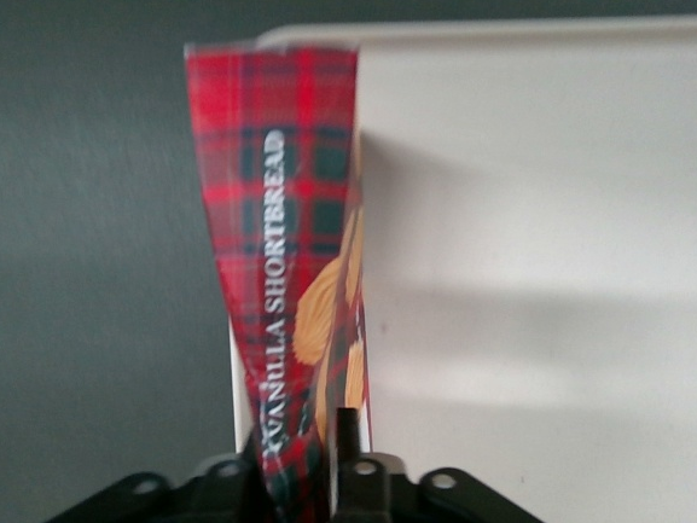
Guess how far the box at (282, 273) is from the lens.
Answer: 10.1 cm
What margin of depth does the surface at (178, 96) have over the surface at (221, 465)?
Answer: 9.4 cm
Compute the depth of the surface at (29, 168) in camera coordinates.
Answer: 20.9 cm
